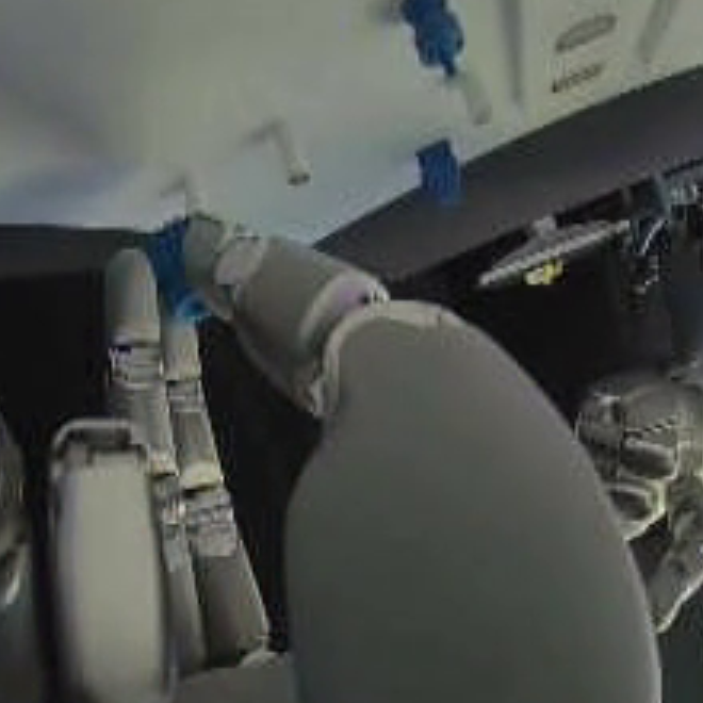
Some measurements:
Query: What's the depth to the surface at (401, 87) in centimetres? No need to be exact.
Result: 16 centimetres
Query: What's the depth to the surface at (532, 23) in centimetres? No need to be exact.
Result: 13 centimetres
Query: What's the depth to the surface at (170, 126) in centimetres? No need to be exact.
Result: 12 centimetres
